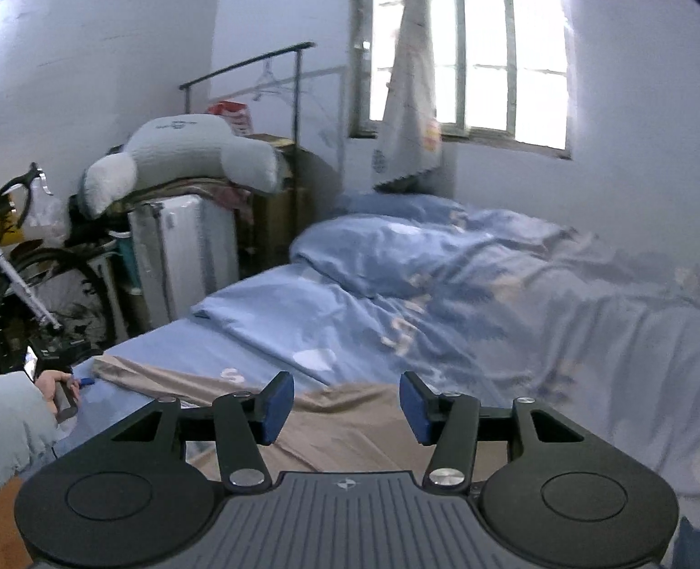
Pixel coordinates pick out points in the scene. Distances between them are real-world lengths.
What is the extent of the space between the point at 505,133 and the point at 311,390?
45.09 inches

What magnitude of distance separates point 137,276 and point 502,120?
170.4cm

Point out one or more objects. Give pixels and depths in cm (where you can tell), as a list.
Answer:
- tan garment [346,441]: 50.0 cm
- crumpled blue quilt [437,272]: 84.9 cm
- window [473,68]
- blue bed sheet [201,350]: 74.5 cm
- clothes rail [255,61]

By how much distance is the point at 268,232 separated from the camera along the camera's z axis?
139.6cm

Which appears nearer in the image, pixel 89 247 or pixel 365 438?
pixel 365 438

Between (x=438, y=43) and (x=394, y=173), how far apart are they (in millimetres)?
614

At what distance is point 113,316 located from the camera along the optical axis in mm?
1340

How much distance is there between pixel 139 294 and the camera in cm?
138.1

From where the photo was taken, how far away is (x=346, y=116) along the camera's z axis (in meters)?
1.387

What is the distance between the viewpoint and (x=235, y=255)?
51.07 inches

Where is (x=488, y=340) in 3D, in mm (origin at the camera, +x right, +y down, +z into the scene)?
(306, 122, 702)

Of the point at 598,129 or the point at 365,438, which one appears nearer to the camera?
the point at 365,438

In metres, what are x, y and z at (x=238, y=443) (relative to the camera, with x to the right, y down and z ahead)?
(-0.025, 0.035, 0.066)

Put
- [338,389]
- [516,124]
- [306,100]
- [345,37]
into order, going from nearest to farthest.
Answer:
[338,389] → [516,124] → [345,37] → [306,100]

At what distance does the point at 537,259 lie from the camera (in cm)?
80.7

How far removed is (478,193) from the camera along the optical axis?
3.806ft

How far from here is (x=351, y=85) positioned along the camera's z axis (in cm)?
133.1

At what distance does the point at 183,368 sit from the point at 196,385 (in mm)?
80
